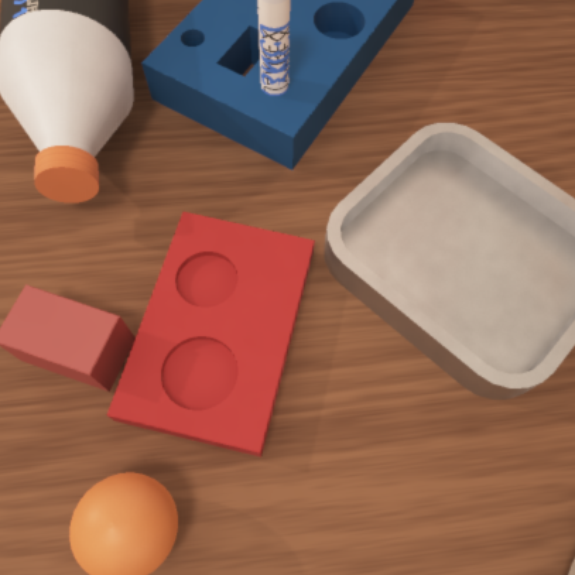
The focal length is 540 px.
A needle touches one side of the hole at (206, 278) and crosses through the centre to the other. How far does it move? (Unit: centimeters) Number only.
3

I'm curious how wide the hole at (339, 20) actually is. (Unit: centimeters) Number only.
3

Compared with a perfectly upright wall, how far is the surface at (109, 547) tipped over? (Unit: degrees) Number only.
68

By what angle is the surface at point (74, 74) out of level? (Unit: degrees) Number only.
37

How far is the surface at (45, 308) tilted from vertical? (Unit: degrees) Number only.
90

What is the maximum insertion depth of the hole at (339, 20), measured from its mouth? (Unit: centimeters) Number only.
2

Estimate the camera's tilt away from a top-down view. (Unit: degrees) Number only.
25

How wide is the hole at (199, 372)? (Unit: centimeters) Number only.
4

